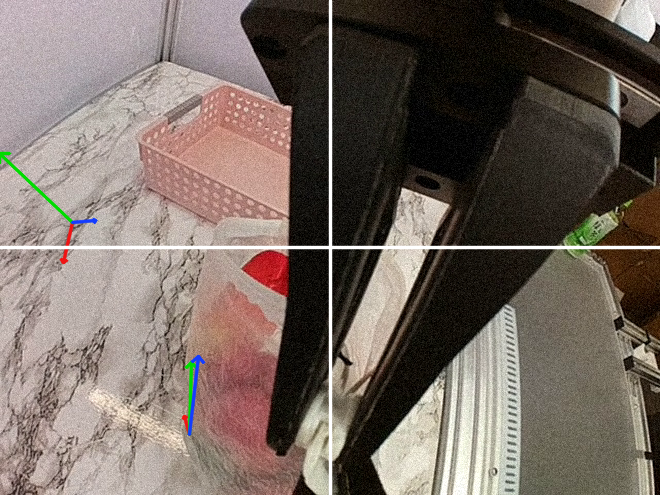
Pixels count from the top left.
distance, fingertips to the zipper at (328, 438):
0.03 m
